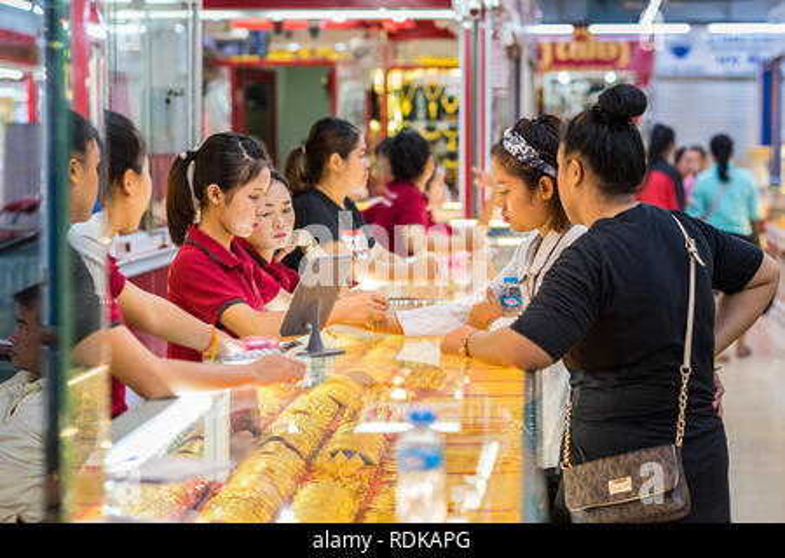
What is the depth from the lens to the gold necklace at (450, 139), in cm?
1130.9
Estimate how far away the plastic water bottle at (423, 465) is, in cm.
195.7
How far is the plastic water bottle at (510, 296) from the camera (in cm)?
305.9
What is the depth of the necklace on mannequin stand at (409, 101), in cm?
1162.5
